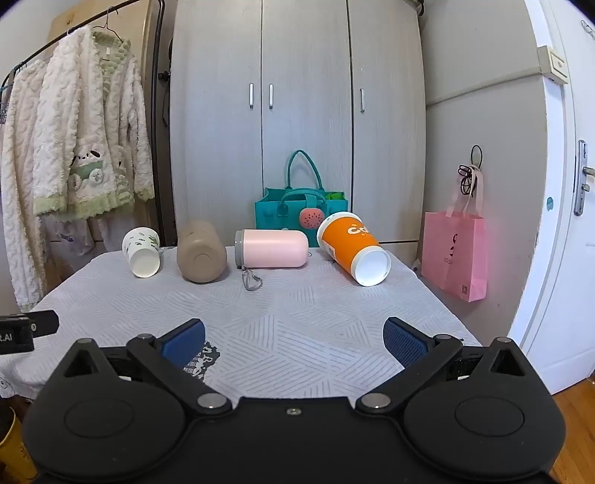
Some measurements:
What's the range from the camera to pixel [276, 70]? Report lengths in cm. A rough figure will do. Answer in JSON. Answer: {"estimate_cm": 85}
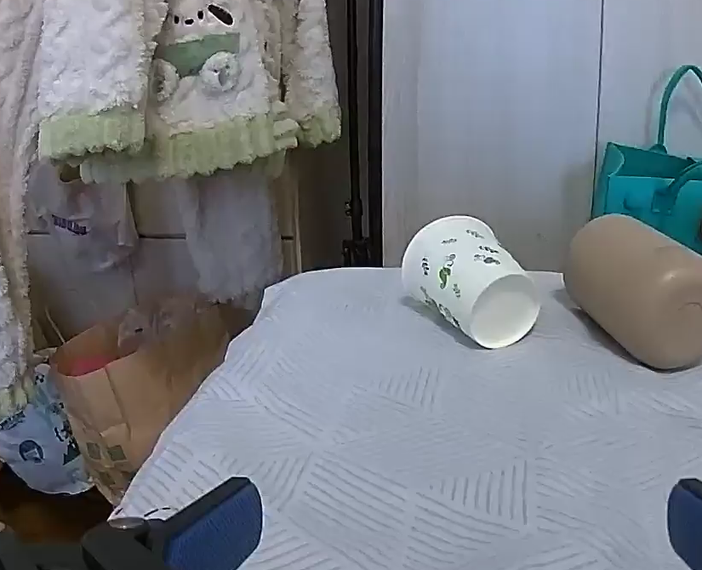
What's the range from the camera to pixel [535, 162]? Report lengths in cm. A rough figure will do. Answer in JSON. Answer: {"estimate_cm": 97}
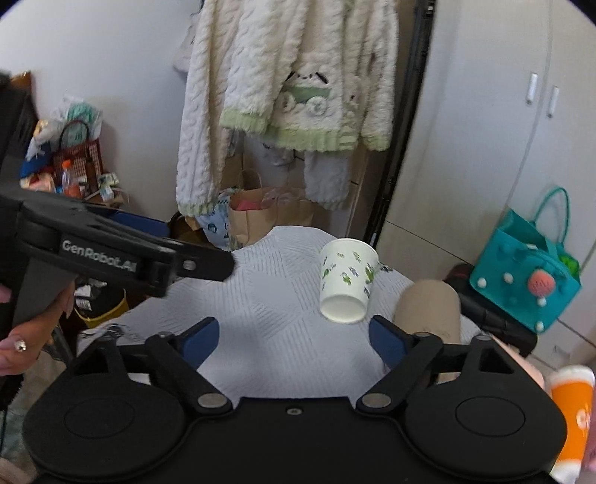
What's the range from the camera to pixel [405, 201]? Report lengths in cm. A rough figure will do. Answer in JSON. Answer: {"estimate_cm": 82}
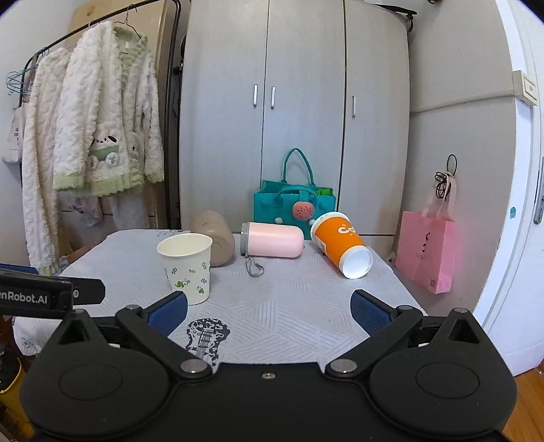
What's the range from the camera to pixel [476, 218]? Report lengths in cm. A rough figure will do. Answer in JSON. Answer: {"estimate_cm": 61}
